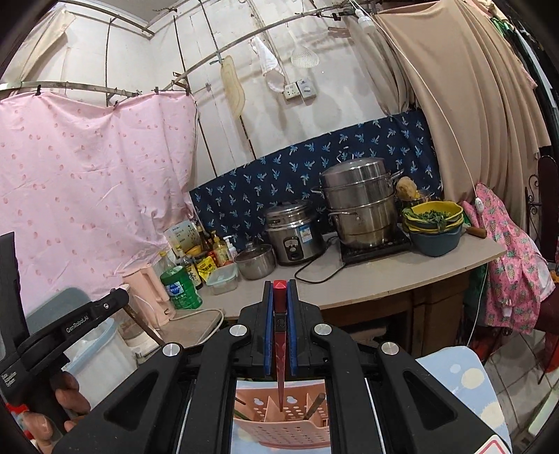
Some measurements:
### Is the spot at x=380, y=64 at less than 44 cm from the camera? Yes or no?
no

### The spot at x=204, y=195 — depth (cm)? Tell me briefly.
Close to 126.5 cm.

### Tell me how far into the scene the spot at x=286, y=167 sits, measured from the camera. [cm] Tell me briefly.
The spot at x=286, y=167 sits about 109.6 cm away.

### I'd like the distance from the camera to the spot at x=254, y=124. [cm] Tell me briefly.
That's 116.4 cm.

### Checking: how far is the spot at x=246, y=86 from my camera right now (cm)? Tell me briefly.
About 109.1 cm.

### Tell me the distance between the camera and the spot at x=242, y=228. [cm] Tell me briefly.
Roughly 132.0 cm.

